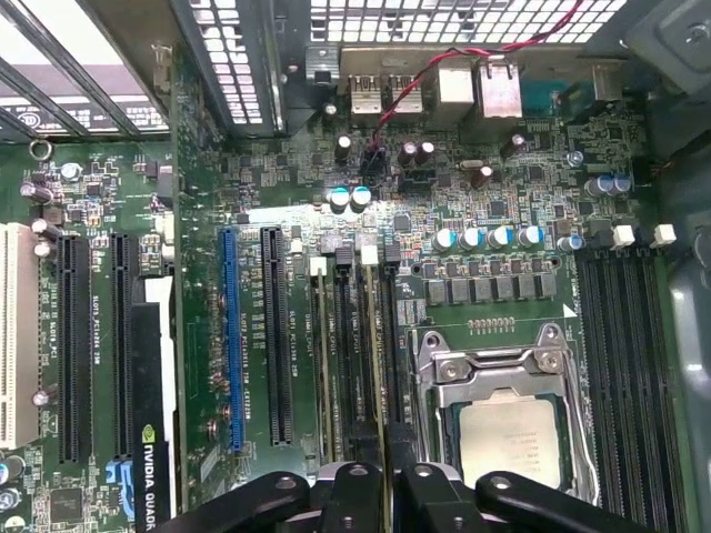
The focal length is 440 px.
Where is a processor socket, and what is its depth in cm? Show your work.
Position in the image: (510, 439)
Endpoints: (418, 424), (582, 413)
Apparent size = sqrt((582 - 418)^2 + (424 - 413)^2) = 164 px
Actual size ≈ 7.4 cm
Distance from the camera = focal length * actual size / apparent size = 440 * 7.4 / 164 = 19.9 cm
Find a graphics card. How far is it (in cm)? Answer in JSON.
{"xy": [150, 443], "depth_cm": 11.5}
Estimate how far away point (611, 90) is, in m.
0.189
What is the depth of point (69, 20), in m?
0.116
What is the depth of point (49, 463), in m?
0.175
